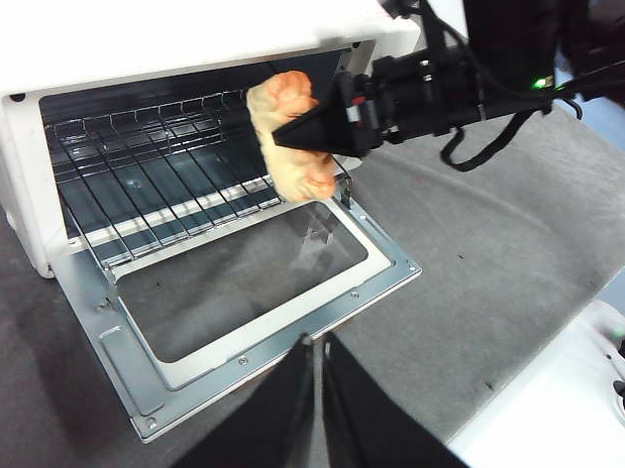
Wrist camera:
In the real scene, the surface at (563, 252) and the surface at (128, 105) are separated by 0.568 m, point to point.
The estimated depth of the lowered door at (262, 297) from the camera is 0.440 m.
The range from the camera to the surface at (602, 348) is 0.513 m.
